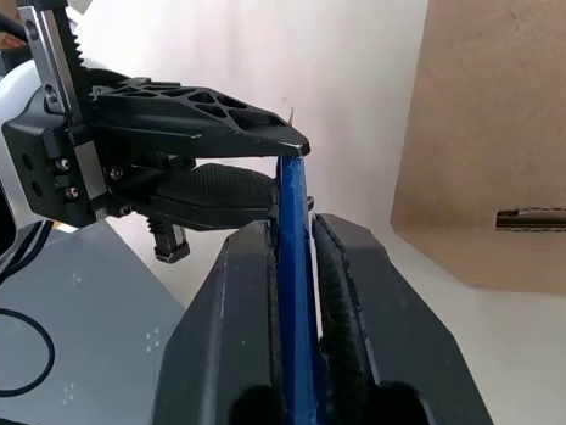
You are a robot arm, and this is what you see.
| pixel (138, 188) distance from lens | 158 millimeters |
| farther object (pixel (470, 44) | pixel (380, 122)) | Pixel (380, 122) |
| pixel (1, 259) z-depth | 152 millimeters |
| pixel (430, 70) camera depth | 140 millimeters |
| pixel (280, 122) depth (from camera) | 140 millimeters |
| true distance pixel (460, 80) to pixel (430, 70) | 11 millimeters |
